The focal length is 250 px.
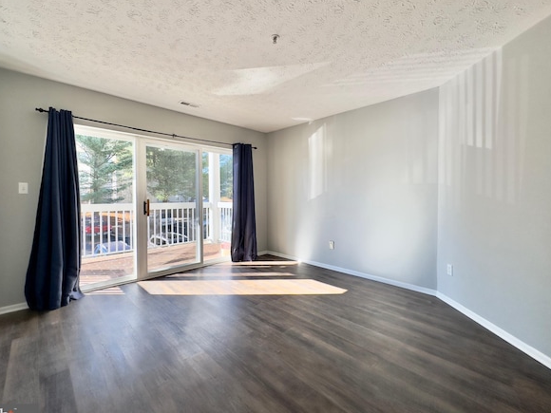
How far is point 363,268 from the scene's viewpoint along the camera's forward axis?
3.81m

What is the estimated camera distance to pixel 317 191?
14.2ft

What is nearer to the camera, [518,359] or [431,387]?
[431,387]

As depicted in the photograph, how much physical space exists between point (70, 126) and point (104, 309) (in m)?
2.06

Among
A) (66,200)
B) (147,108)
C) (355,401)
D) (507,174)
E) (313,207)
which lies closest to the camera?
(355,401)

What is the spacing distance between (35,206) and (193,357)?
2427 mm

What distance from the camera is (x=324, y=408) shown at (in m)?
1.46

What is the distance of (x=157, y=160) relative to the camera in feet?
12.2

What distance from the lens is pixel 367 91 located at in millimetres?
3132

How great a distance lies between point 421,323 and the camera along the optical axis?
2.45m

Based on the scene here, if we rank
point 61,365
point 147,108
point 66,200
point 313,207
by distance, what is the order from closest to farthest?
point 61,365 < point 66,200 < point 147,108 < point 313,207

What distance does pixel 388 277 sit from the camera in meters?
3.54

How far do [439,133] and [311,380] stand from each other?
2.95 meters

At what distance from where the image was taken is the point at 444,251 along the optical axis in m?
2.99

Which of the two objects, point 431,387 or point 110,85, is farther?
point 110,85

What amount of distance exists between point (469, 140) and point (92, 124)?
4.23 m

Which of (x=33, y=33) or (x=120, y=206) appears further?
(x=120, y=206)

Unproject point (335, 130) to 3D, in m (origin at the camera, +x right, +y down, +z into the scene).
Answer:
(0.96, -1.22, 4.02)

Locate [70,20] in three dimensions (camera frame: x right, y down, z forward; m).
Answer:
(-1.52, -1.38, 1.79)

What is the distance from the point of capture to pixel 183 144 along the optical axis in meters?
3.96

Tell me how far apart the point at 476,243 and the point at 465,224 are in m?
0.21

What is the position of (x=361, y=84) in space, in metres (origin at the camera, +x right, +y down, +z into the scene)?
(1.00, -1.42, 2.93)

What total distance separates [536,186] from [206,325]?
2.92 meters
